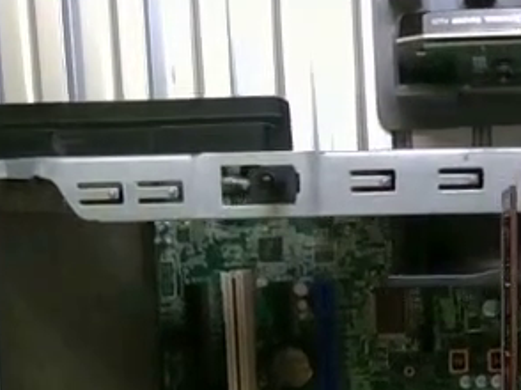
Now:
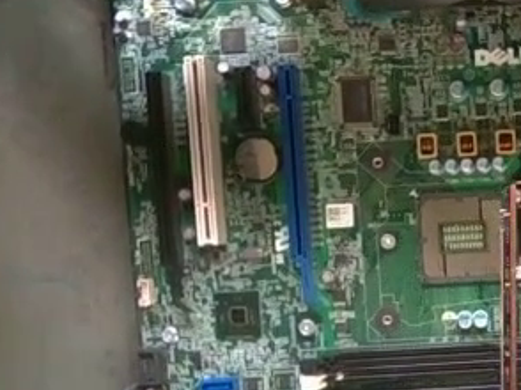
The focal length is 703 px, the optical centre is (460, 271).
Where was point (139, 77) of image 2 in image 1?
[177, 282]
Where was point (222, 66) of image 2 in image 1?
[260, 280]
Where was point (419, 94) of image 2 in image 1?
[452, 306]
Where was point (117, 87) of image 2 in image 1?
[156, 291]
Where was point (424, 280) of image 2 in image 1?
out of view
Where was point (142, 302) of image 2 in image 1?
out of view
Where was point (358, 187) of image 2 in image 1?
out of view
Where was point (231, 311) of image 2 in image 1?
out of view
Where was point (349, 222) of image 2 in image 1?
out of view
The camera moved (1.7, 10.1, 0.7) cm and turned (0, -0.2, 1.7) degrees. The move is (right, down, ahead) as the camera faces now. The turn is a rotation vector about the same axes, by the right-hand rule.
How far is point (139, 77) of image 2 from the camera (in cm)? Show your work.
Match in image 1: (177, 282)
Lens distortion: small
Corrected for the turn = (177, 282) rotated by (0, 0.2, -1.7) degrees = (180, 290)
Disparity in y = 290 − 77 = 213 px
Pixels from centre = 290 − 271 = 19 px
Depth = (focal length × move down − pixels from centre × move ahead) ÷ disparity = (703 × 10.1 − 19 × 0.7) ÷ 213 = (7100.3 − 13.3) ÷ 213 = 7087 ÷ 213 = 33.3 cm
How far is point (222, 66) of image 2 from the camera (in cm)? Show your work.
Match in image 1: (260, 280)
Lens distortion: small
Corrected for the turn = (260, 280) rotated by (0, 0.2, -1.7) degrees = (263, 286)
Disparity in y = 286 − 66 = 220 px
Pixels from centre = 286 − 271 = 15 px
Depth = (focal length × move down − pixels from centre × move ahead) ÷ disparity = (703 × 10.1 − 15 × 0.7) ÷ 220 = (7100.3 − 10.5) ÷ 220 = 7089.8 ÷ 220 = 32.2 cm
